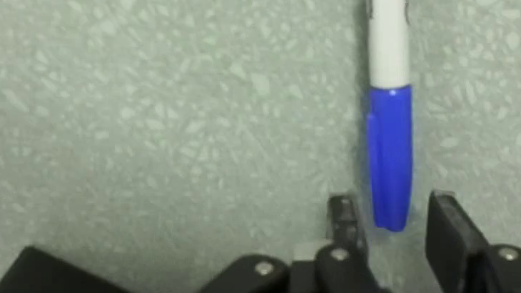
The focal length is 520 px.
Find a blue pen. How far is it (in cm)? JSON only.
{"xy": [395, 121], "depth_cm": 16.7}
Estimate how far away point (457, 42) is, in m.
0.170
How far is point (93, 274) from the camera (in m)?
0.202
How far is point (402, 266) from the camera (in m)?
0.211
